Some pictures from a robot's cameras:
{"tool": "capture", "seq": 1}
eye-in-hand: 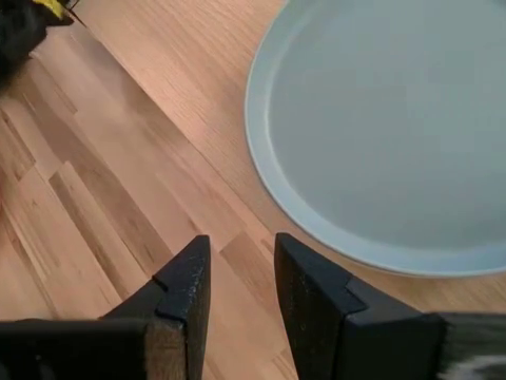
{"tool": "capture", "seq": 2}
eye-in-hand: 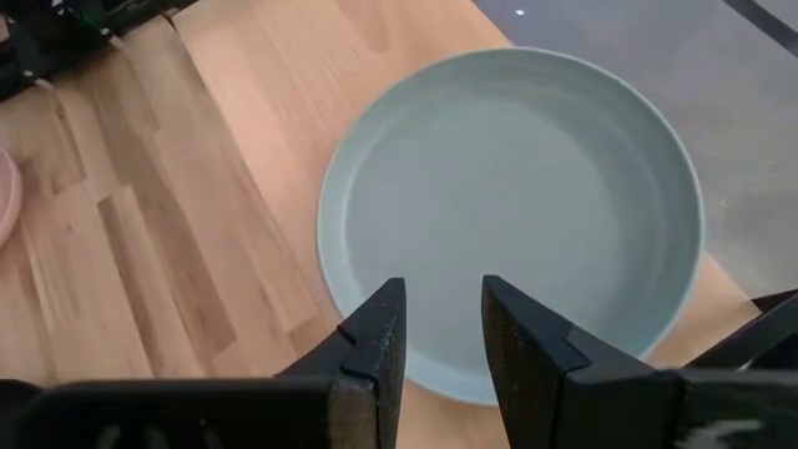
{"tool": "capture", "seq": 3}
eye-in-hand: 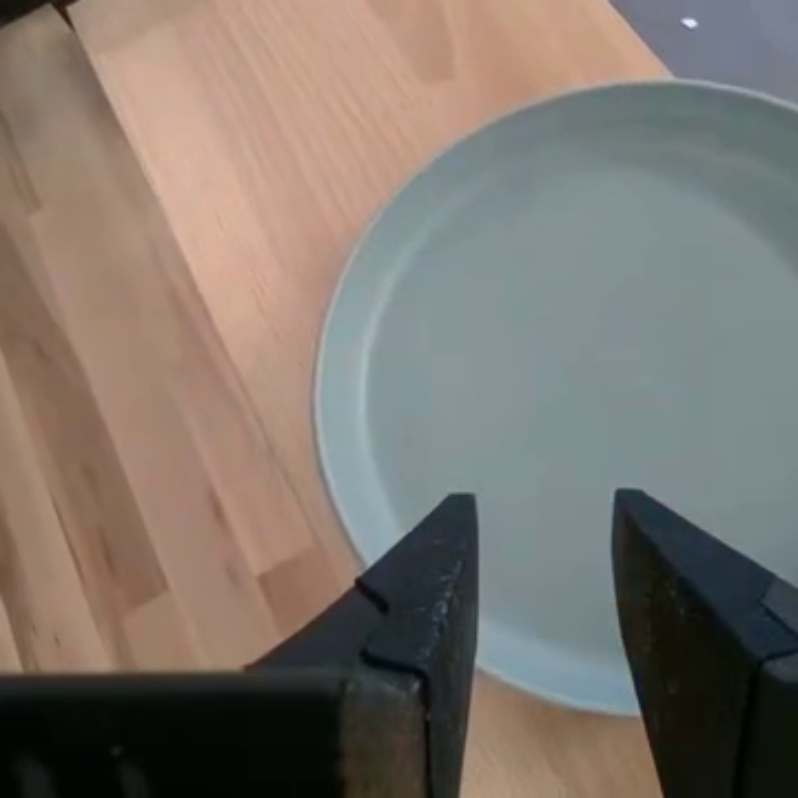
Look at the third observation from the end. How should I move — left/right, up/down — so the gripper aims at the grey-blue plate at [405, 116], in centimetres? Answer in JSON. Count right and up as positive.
{"right_cm": 9.9, "up_cm": 2.8}
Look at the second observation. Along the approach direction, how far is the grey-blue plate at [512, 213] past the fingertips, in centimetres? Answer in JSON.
{"value_cm": 11.5}
